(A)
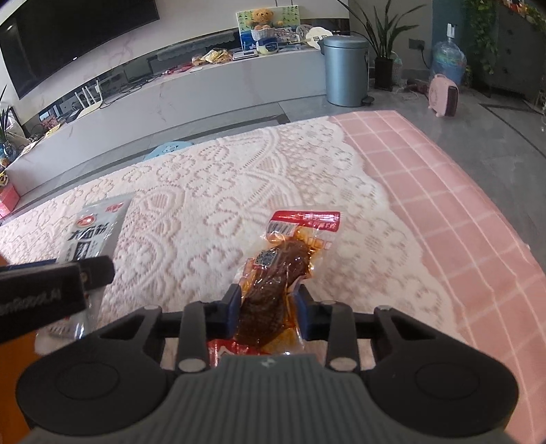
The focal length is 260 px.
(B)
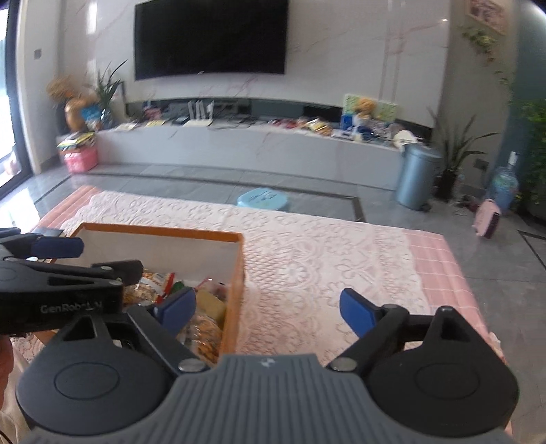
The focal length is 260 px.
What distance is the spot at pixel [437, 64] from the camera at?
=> 1361 millimetres
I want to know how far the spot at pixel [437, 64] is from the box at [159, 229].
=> 2080 millimetres
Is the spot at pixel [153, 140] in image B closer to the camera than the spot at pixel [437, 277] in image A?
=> no
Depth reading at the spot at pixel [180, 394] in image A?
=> 43 millimetres
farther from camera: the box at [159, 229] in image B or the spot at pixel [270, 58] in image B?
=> the spot at pixel [270, 58] in image B
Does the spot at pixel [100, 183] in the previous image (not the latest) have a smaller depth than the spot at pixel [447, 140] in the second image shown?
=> yes
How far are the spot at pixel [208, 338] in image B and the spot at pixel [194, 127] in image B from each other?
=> 1685 millimetres
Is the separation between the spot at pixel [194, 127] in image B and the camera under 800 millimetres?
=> no
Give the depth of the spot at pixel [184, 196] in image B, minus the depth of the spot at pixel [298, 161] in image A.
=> 1184 millimetres
